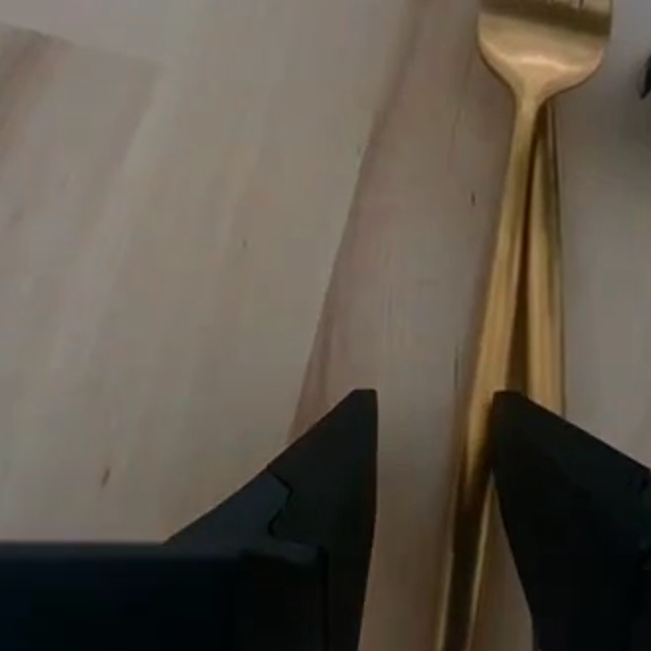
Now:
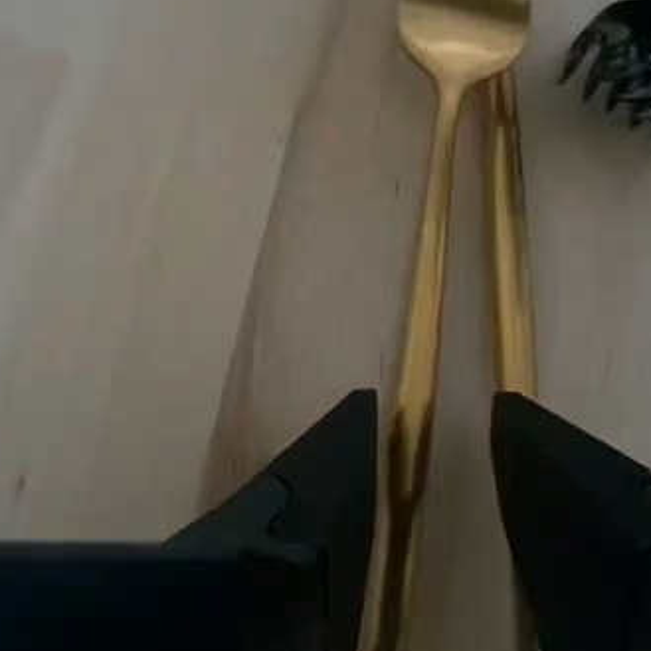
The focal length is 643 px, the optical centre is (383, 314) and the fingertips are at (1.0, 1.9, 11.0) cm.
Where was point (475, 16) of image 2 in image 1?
[555, 29]
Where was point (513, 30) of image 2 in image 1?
[593, 43]
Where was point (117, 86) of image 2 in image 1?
[204, 93]
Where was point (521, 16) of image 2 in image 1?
[601, 29]
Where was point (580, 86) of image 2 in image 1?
out of view
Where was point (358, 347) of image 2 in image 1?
[433, 354]
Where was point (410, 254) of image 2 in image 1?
[484, 262]
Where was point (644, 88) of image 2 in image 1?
out of view
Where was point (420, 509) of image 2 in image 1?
[485, 518]
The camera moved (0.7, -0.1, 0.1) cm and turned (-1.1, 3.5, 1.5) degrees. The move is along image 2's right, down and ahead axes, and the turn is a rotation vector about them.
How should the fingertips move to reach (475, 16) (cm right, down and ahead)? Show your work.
Same point in image 1: (555, 29)
Lens distortion: small
With the camera's turn undone = (555, 29) rotated by (1.1, -3.5, -1.5) degrees = (507, 14)
Parallax in x = 507 - 475 = 32 px
Pixels from centre = 507 - 383 = 124 px
Depth = (focal length * move right - pixels from centre * move ahead) / parallax = (643 * 0.7 - 124 * 0.1) / 32 = (450.1 - 12.4) / 32 = 437.7 / 32 = 13.7 cm
Right of the camera = (x - centre x) * depth / focal length = (475 - 383) * 13.7 / 643 = 2.0 cm
Down from the camera = (y - centre y) * depth / focal length = (16 - 314) * 13.7 / 643 = -6.3 cm
From the fingertips = (right, down, depth) - fingertips = (2.0, -6.3, 13.7) - (1.0, 1.9, 11.0) = (1.0, -8.2, 2.7) cm
Is that point where the fingertips would close? no
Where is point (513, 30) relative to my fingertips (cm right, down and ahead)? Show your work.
Same point in image 1: (593, 43)
Lens distortion: small
With the camera's turn undone = (593, 43) rotated by (1.1, -3.5, -1.5) degrees = (545, 28)
Parallax in x = 545 - 513 = 32 px
Pixels from centre = 545 - 383 = 162 px
Depth = (focal length * move right - pixels from centre * move ahead) / parallax = (643 * 0.7 - 162 * 0.1) / 32 = (450.1 - 16.2) / 32 = 433.9 / 32 = 13.6 cm
Right of the camera = (x - centre x) * depth / focal length = (513 - 383) * 13.6 / 643 = 2.7 cm
Down from the camera = (y - centre y) * depth / focal length = (30 - 314) * 13.6 / 643 = -6.0 cm
From the fingertips = (right, down, depth) - fingertips = (2.7, -6.0, 13.6) - (1.0, 1.9, 11.0) = (1.7, -7.9, 2.6) cm
Is that point where the fingertips would close? no
